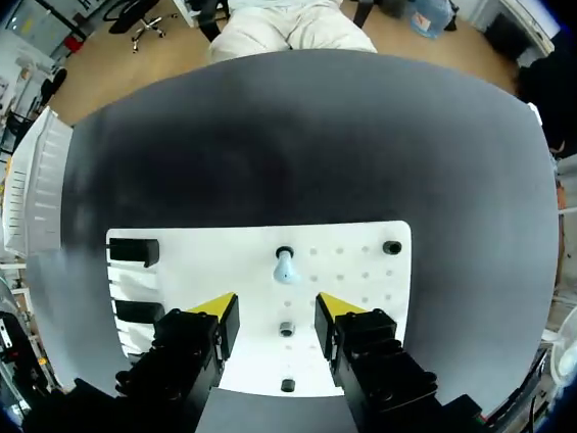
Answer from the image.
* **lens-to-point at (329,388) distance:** 15 cm
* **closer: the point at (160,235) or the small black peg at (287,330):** the small black peg at (287,330)
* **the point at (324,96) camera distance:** 18 cm
